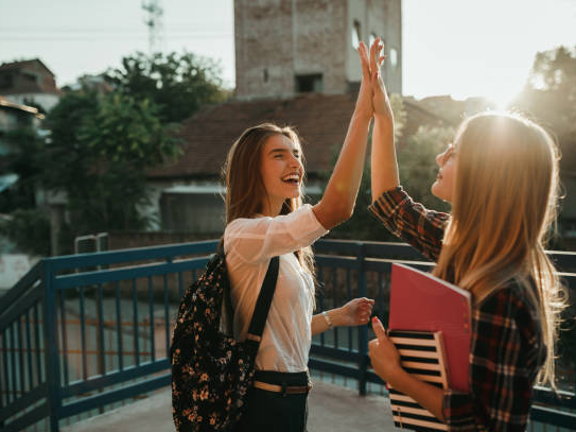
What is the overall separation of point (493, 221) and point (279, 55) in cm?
2546

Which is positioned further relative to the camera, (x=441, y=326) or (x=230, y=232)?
(x=230, y=232)

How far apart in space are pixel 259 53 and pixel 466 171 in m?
26.0

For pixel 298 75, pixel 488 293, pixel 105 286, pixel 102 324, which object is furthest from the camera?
pixel 298 75

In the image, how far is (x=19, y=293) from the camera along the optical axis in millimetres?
3858

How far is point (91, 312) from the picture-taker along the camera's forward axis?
54.0ft

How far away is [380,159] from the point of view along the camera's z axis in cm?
180

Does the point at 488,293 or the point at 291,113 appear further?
the point at 291,113

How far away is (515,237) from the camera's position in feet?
4.20

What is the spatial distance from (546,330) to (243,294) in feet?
3.25

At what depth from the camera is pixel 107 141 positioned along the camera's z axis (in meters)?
16.5

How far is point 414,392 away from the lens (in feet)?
4.56

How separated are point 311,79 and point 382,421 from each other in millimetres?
22960

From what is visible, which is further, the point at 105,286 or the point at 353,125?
the point at 105,286

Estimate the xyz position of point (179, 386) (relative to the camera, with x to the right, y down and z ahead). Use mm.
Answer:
(-391, 617, 1846)

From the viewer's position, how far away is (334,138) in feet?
62.1

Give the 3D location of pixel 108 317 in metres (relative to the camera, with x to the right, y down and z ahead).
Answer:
(-5.58, 3.17, 15.92)

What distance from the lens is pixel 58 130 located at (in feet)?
63.1

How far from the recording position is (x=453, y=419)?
51.6 inches

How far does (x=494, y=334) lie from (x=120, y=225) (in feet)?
61.2

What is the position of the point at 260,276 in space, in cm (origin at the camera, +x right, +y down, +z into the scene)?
(-10, 22, 184)

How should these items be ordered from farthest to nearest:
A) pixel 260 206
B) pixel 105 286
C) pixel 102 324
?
pixel 105 286, pixel 102 324, pixel 260 206

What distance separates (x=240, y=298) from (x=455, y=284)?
80 cm
